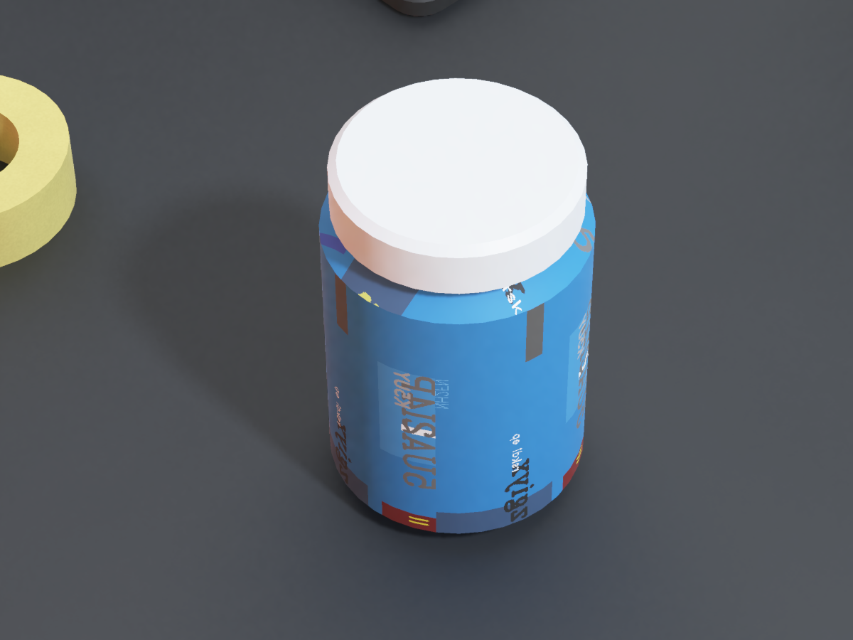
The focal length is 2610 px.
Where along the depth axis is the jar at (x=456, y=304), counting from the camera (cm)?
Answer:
56.9
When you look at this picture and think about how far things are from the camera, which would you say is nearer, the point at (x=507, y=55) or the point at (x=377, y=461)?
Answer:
point at (x=377, y=461)
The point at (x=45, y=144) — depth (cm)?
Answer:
69.8
